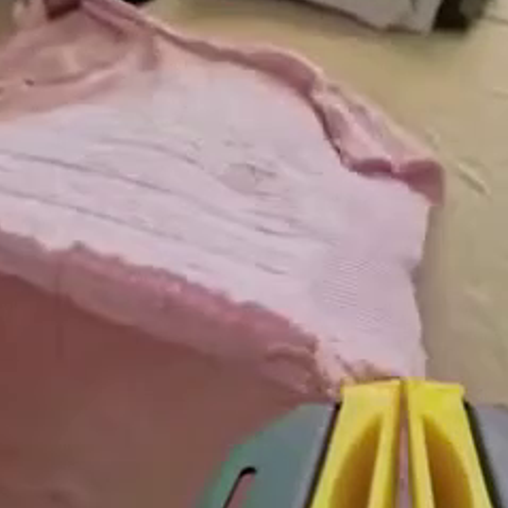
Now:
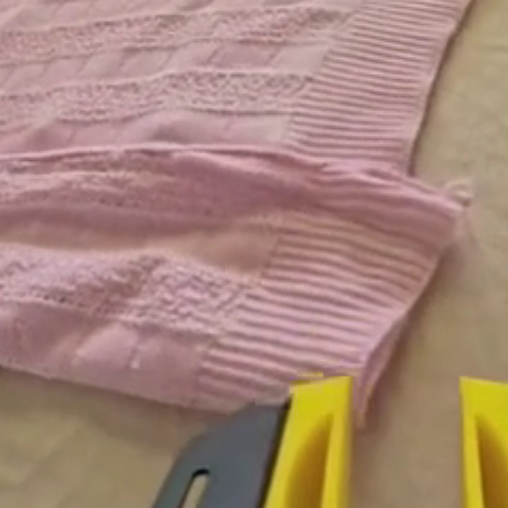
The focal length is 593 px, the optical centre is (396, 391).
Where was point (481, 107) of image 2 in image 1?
[446, 268]
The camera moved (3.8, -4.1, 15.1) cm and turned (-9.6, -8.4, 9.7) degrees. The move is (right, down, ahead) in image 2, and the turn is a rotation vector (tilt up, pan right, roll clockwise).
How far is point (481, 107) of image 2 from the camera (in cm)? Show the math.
In image 1: (446, 268)
Lens distortion: too large to triangulate
Estimated depth: about 26.3 cm
